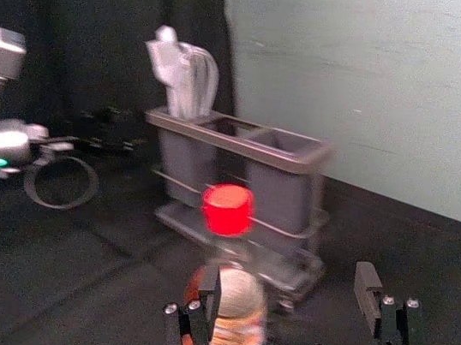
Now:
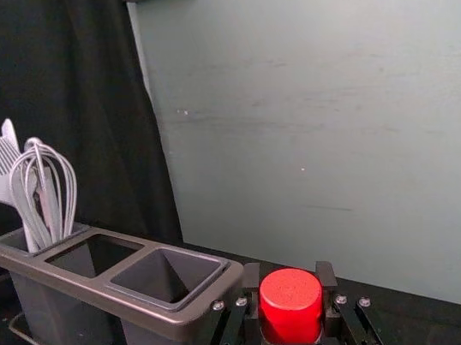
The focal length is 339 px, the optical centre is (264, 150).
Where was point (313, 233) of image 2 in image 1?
[355, 168]
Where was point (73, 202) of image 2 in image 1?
[211, 91]
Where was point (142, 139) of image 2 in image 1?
[218, 63]
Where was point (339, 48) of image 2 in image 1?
[417, 3]
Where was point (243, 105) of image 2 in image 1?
[315, 45]
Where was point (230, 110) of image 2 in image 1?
[302, 48]
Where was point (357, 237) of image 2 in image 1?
[394, 178]
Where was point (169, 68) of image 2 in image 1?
[252, 2]
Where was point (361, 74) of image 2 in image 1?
[431, 30]
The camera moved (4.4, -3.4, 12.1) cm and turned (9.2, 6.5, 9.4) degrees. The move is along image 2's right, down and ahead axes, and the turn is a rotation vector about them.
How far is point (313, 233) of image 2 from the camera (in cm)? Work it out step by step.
Same point in image 1: (355, 168)
Lens distortion: small
Corrected for the turn = (355, 168) rotated by (-9.2, -6.5, -9.4) degrees = (322, 210)
Shift in y = 210 - 233 = -23 px
Pixels from centre = 210 - 150 = 60 px
Depth = (focal length · move down - pixels from centre · move ahead) / shift = (339 · (-3.4) - 60 · 12.1) / (-23) = (-1152.6 - 726) / (-23) = -1878.6 / (-23) = 81.7 cm
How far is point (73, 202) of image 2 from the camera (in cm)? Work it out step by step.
Same point in image 1: (211, 91)
Lens distortion: small
Corrected for the turn = (211, 91) rotated by (-9.2, -6.5, -9.4) degrees = (167, 158)
Shift in x = 167 - 73 = 94 px
Pixels from centre = 167 - 264 = -97 px
Depth = (focal length · move right - pixels from centre · move ahead) / shift = (339 · 4.4 - (-97) · 12.1) / 94 = (1491.6 - (-1173.7)) / 94 = 2665.3 / 94 = 28.4 cm
